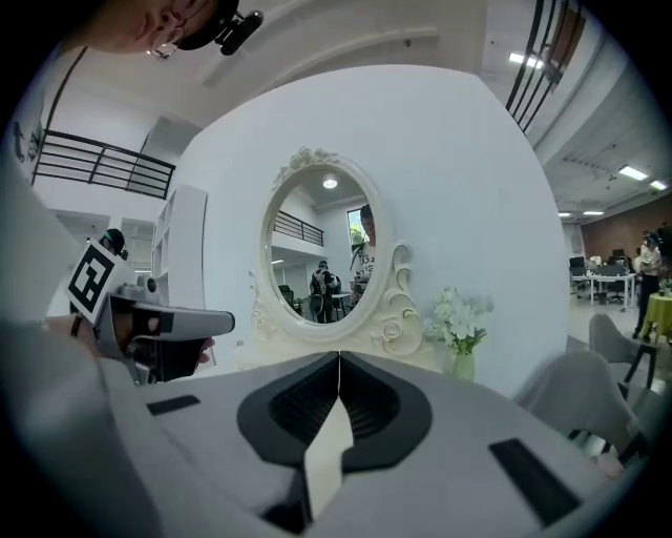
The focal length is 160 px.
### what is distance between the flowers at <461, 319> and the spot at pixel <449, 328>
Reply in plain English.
The straight-line distance between the flowers at <461, 319> and the spot at pixel <449, 328> is 2.9 centimetres.

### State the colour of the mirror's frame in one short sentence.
The mirror's frame is cream-white.

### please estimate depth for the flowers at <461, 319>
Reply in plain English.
In camera coordinates, the flowers at <461, 319> has a depth of 25.8 centimetres.

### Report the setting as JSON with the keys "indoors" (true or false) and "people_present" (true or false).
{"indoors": true, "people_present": true}

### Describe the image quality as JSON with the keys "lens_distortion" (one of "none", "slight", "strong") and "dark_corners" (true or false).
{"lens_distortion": "strong", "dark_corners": true}

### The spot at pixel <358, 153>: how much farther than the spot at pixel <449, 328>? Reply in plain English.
Seen from the camera, the spot at pixel <358, 153> lies further off than the spot at pixel <449, 328> by about 21.4 centimetres.

